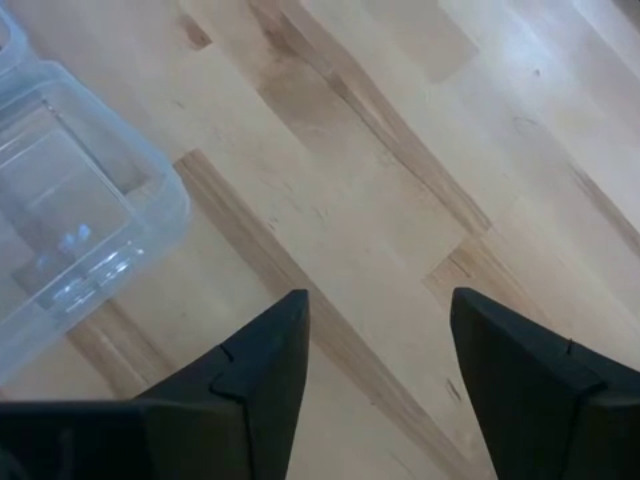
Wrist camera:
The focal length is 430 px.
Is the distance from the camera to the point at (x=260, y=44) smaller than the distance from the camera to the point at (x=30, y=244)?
No.
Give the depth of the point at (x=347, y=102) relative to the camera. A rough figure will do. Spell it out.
Twenty-four centimetres.
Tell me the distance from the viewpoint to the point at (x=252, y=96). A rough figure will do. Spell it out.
Twenty-four centimetres.
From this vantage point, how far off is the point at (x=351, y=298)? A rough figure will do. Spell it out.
Twenty-two centimetres.
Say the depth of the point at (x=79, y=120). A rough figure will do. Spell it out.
Twenty-two centimetres.
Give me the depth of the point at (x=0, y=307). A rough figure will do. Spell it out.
Twenty centimetres.
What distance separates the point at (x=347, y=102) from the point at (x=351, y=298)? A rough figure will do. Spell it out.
Eleven centimetres.
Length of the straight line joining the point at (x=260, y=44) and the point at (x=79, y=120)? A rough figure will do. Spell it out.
Ten centimetres.
